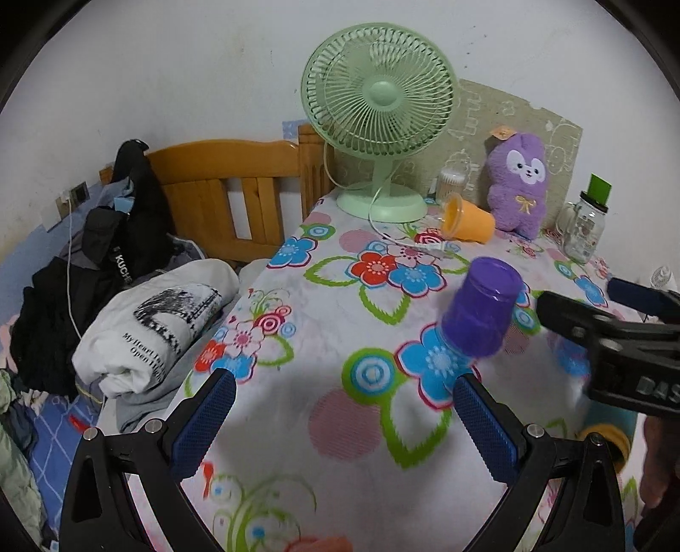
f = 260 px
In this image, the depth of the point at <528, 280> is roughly 317 millimetres.
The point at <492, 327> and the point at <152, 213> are 812 millimetres apart.
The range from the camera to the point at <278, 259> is 335 millimetres.
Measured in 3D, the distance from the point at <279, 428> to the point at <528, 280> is 375 millimetres.
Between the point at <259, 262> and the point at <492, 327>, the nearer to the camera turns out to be the point at <492, 327>.
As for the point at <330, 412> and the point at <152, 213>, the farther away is the point at <152, 213>.
